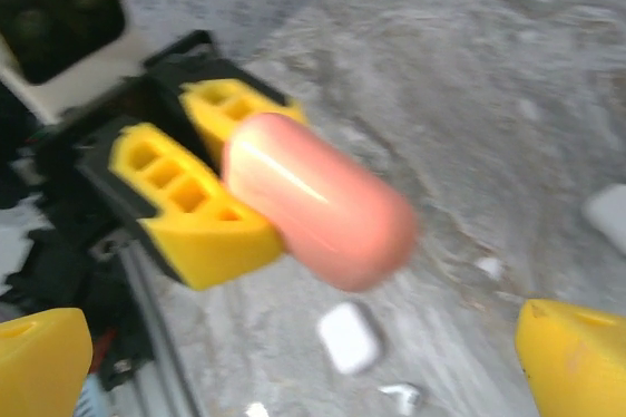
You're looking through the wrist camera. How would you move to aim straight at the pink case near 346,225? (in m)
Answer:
Correction is 0.011 metres to the right and 0.010 metres up.
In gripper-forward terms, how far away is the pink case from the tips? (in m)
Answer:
Approx. 0.023 metres.
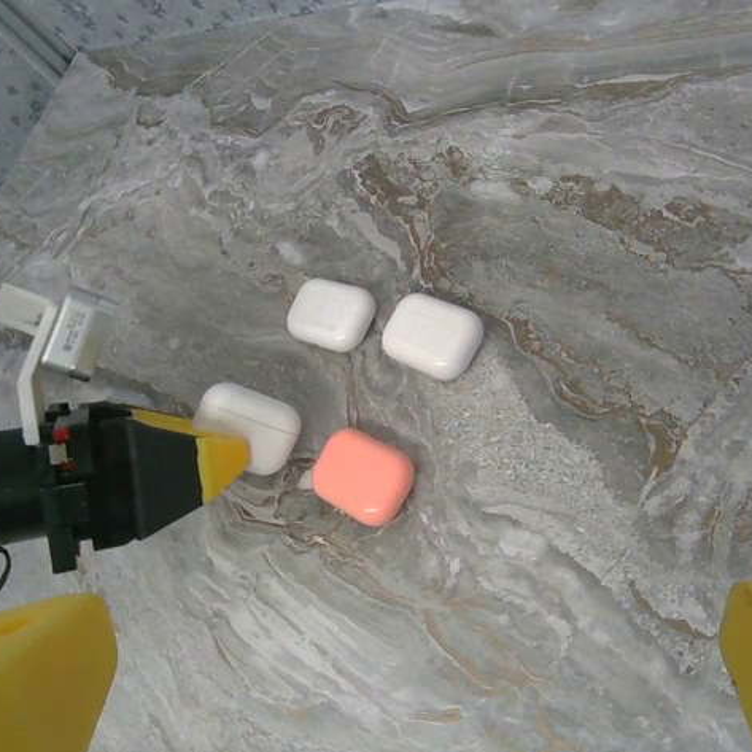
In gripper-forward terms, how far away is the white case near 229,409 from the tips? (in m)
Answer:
Approx. 0.247 metres.
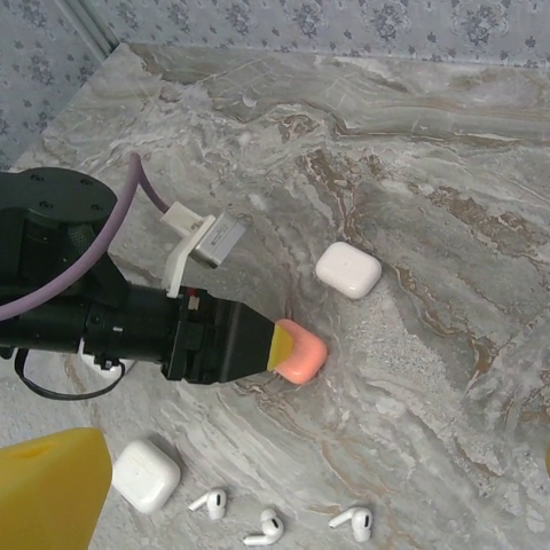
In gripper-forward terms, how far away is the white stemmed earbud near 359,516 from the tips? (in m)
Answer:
Approx. 0.144 metres.
